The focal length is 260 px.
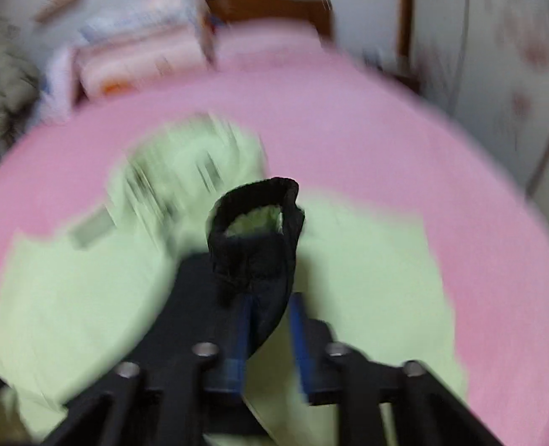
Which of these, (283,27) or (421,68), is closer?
(283,27)

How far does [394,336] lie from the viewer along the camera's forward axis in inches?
6.82

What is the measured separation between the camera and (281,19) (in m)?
1.184

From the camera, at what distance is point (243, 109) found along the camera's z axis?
57.2 cm

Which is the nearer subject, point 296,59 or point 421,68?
point 296,59

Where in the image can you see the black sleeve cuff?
(256, 229)

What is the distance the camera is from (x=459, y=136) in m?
0.473

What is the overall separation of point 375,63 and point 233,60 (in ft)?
2.685

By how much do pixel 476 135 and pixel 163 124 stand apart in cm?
138.8

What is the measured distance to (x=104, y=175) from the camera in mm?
411

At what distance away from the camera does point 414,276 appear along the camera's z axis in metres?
0.210

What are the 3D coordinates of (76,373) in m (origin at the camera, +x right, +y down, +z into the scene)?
(-0.184, 0.139, 0.153)

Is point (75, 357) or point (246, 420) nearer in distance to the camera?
point (246, 420)

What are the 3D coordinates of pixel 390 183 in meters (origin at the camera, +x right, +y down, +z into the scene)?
(0.167, -0.058, 0.341)

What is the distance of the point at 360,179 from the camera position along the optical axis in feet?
1.147

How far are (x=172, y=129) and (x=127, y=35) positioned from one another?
0.822m

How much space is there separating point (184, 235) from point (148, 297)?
0.271 ft

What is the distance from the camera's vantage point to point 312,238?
26.2cm
